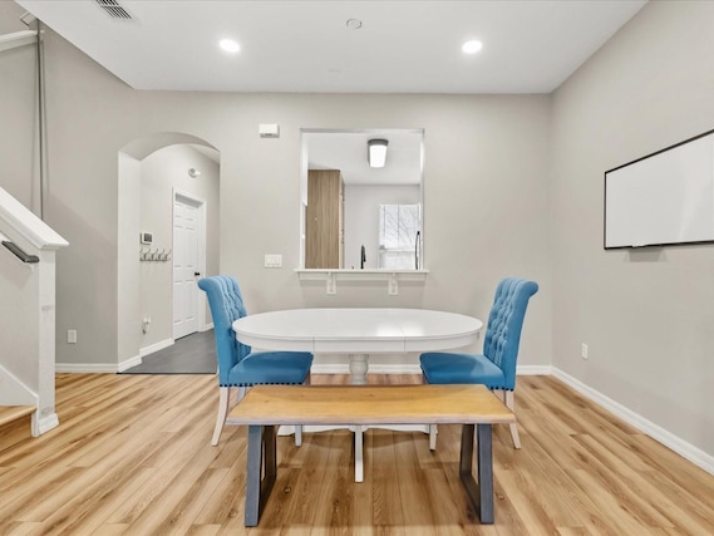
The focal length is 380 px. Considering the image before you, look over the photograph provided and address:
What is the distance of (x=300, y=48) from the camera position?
2806 mm

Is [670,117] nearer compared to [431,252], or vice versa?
[670,117]

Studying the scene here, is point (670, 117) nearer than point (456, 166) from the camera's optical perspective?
Yes

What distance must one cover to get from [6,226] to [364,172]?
16.5ft

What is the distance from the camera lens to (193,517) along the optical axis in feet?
5.00

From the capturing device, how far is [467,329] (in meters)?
1.87

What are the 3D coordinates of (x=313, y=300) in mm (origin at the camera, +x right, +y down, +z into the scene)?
(-404, 304, 3504)

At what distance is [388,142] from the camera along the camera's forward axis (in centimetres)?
495

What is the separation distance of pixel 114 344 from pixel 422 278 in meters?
2.90

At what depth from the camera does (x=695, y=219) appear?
1.86 meters

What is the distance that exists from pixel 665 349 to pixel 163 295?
4.89 m

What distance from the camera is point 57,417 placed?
243cm

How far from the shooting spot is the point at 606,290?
261 centimetres

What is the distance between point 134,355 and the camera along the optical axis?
3.79 meters

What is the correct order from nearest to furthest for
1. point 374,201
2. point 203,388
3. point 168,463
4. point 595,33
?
1. point 168,463
2. point 595,33
3. point 203,388
4. point 374,201

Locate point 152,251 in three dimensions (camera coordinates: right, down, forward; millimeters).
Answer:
(-2387, -191, 4472)

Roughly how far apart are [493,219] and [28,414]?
143 inches

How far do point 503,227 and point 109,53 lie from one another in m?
3.53

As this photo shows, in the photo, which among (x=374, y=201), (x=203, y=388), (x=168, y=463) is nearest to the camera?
(x=168, y=463)

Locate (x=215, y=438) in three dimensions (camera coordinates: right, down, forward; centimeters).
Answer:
(-79, 96, 213)

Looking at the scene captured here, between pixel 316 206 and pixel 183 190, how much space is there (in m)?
2.09

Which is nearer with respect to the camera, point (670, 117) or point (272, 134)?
point (670, 117)

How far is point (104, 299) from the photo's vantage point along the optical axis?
139 inches
